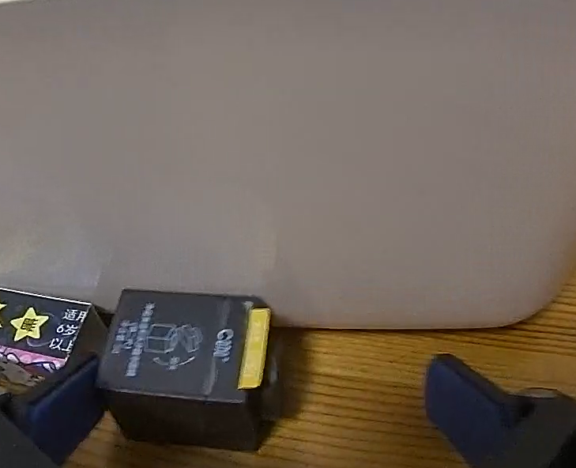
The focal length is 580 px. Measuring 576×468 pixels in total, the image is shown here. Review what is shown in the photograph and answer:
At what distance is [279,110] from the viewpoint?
0.11 metres

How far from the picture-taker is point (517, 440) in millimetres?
78

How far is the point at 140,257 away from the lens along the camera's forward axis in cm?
15.2

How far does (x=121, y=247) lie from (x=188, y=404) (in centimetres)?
4.4

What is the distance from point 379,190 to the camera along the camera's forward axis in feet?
0.41

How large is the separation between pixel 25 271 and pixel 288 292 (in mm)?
79

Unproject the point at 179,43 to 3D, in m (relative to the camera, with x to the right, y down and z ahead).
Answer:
(-0.019, -0.033, 0.099)

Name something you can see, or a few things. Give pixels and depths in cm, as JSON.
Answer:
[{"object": "starred box", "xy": [19, 332], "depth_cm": 16.1}, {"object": "black cube box", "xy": [189, 367], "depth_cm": 14.3}]

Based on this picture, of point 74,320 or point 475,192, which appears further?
point 74,320

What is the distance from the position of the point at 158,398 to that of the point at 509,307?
3.99 inches

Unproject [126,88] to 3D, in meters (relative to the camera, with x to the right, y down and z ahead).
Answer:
(-0.031, -0.028, 0.108)

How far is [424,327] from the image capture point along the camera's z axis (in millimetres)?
175

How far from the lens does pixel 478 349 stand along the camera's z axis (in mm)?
178

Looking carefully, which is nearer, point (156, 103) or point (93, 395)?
point (156, 103)

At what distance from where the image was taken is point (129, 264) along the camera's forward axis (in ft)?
0.51

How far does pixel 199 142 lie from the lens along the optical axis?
11.8 cm

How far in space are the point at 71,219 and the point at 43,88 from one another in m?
0.04

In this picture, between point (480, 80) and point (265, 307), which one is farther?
point (265, 307)
